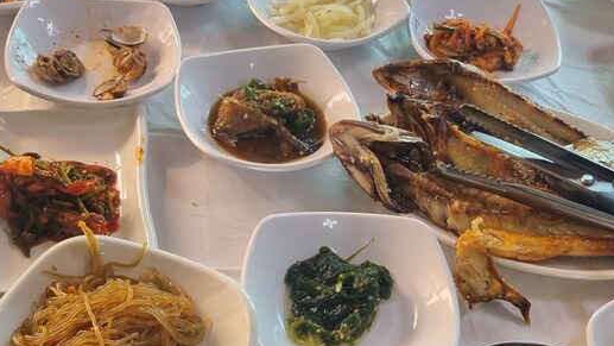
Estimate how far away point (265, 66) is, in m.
0.584
